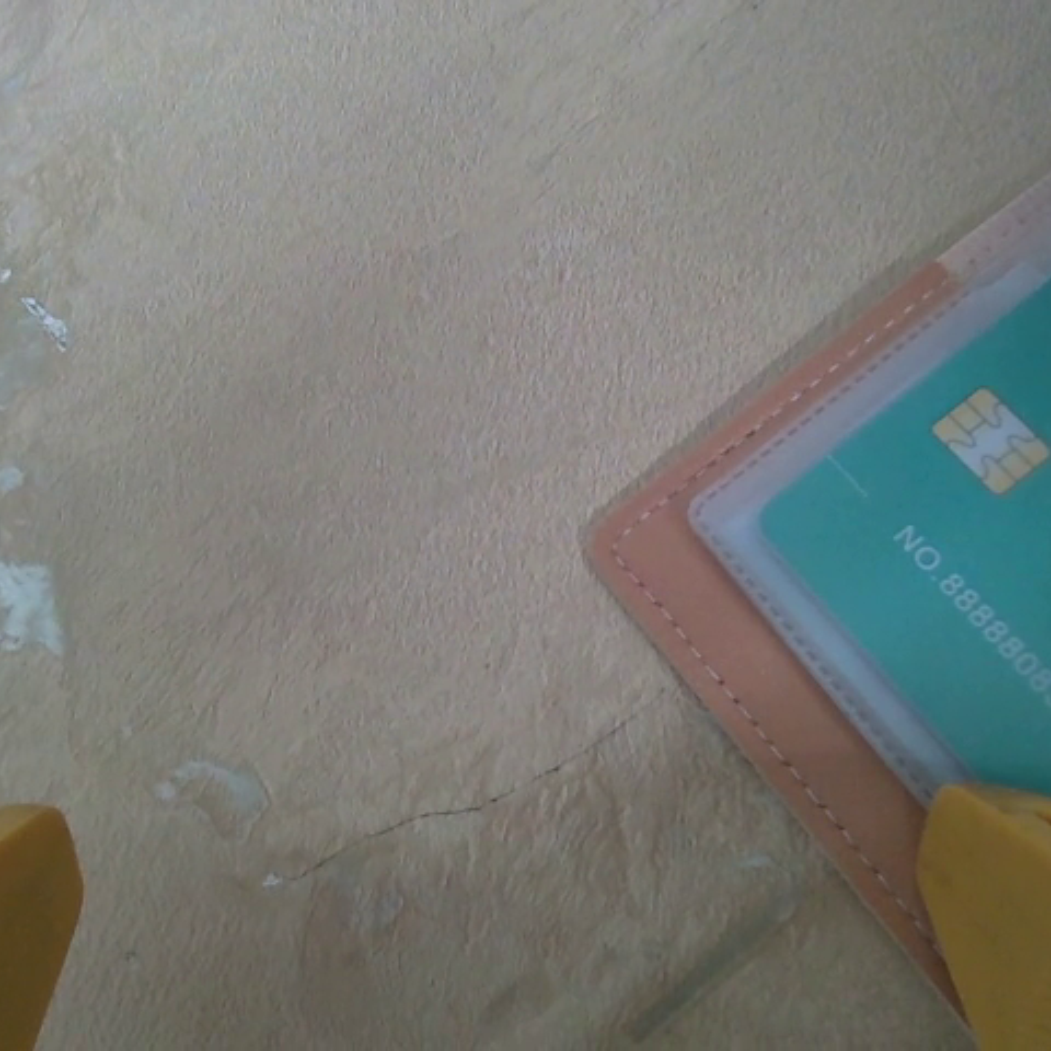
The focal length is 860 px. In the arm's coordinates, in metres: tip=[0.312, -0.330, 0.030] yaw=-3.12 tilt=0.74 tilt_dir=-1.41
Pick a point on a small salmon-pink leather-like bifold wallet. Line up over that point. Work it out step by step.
Small salmon-pink leather-like bifold wallet: at (741, 662)
Spot straight below the gripper: (501, 824)
Error right in the picture ≈ 0.030 m
Error up in the picture ≈ 0.019 m
Picture right, in the arm's axes = (cos(yaw), sin(yaw)) = (cos(-3.12), sin(-3.12)) = (-1.000, -0.022)
Picture up, in the arm's axes = (-sin(yaw), cos(yaw)) = (0.022, -1.000)
Move = error right · picture right + error up · picture up = 0.030 · (-1.000, -0.022) + 0.019 · (0.022, -1.000) = (-0.030, -0.020) m
Target = tip + move = (0.312, -0.330) + (-0.030, -0.020) = (0.282, -0.350) m
Distance to move = √((-0.030)² + (-0.020)²) = 0.036 m
Lined up before moving (within 0.02 m)? 0.036 ≥ 0.02, so no
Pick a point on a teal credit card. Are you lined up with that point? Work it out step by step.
Teal credit card: at (995, 535)
Spot straight below the gripper: (501, 824)
Error right in the picture ≈ 0.059 m
Error up in the picture ≈ 0.033 m
Picture right, in the arm's axes = (cos(yaw), sin(yaw)) = (cos(-3.12), sin(-3.12)) = (-1.000, -0.022)
Picture up, in the arm's axes = (-sin(yaw), cos(yaw)) = (0.022, -1.000)
Move = error right · picture right + error up · picture up = 0.059 · (-1.000, -0.022) + 0.033 · (0.022, -1.000) = (-0.058, -0.034) m
Target = tip + move = (0.312, -0.330) + (-0.058, -0.034) = (0.254, -0.364) m
Distance to move = √((-0.058)² + (-0.034)²) = 0.067 m
Lined up (within 0.02 m)? 0.067 ≥ 0.02, so no
